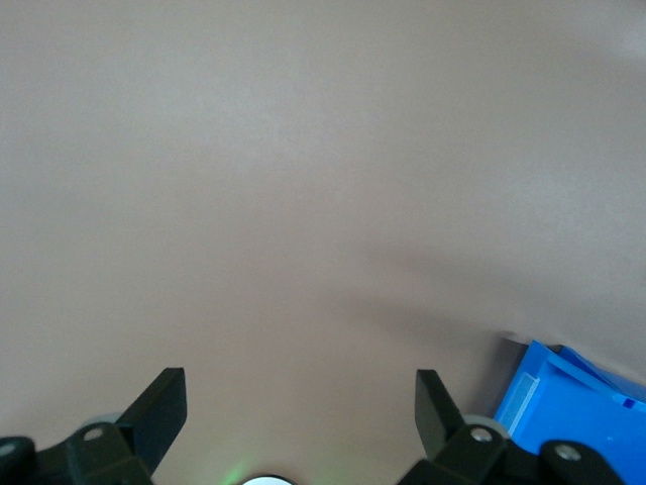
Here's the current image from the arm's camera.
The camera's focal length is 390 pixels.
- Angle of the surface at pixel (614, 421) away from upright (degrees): 90
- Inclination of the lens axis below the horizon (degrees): 80
